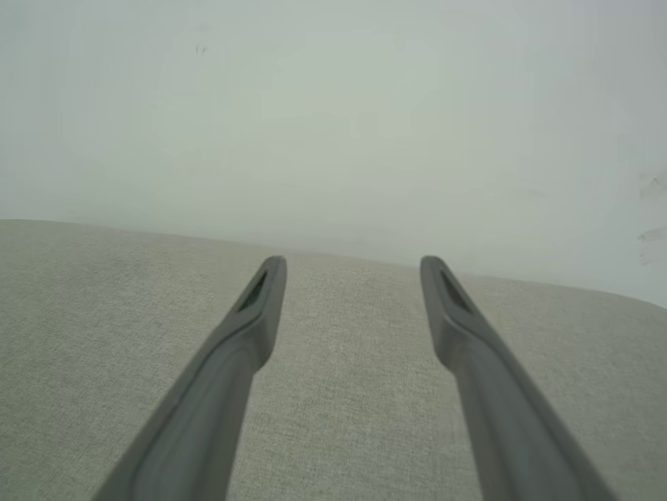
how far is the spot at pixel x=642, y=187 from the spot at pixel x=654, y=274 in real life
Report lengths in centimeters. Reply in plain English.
Approximately 16.8 centimetres.
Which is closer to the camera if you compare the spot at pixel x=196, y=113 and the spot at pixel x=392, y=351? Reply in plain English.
The spot at pixel x=392, y=351.
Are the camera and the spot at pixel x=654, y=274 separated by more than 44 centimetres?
Yes
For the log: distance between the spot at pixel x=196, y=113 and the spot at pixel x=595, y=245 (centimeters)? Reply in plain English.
That's roughly 71.6 centimetres.
